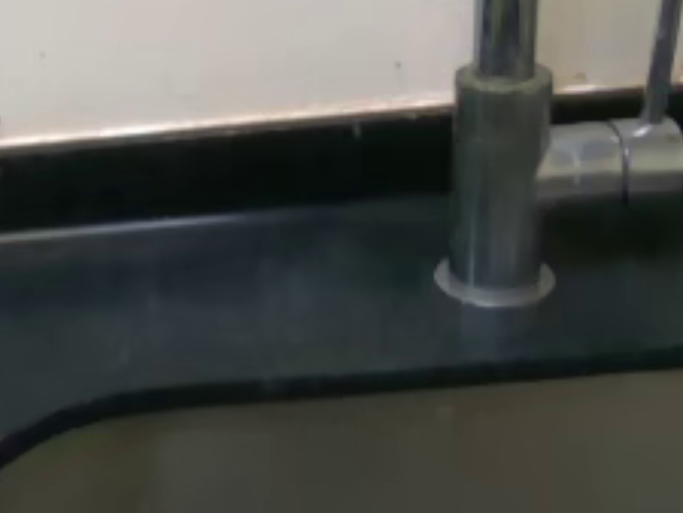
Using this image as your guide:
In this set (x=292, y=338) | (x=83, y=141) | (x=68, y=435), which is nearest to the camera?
(x=68, y=435)

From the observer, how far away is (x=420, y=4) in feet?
1.59

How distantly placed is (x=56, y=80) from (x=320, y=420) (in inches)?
8.42

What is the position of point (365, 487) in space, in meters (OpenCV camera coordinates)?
(0.007, 0.090, 0.401)

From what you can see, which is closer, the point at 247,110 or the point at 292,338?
the point at 292,338

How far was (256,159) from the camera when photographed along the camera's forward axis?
48.8cm

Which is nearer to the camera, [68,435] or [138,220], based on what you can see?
[68,435]

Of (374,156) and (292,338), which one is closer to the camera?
(292,338)

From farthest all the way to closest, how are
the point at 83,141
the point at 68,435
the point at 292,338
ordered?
the point at 83,141 > the point at 292,338 > the point at 68,435

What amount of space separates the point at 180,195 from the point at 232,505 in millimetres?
165

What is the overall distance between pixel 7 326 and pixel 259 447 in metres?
0.12

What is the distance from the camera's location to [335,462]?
1.296 ft

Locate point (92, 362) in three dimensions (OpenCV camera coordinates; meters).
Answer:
(-0.101, 0.043, 0.392)

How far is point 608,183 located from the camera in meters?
0.42

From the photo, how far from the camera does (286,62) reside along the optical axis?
0.49m

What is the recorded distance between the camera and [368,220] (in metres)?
0.49

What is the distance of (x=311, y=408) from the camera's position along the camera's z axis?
38.6 cm

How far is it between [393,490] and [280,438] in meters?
0.05

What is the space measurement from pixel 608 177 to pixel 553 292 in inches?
2.10

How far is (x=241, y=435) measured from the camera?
1.263 feet

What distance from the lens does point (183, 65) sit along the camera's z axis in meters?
0.48

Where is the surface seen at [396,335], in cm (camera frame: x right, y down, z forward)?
(1.9, 3.1, 41.0)

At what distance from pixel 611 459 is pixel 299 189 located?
187mm
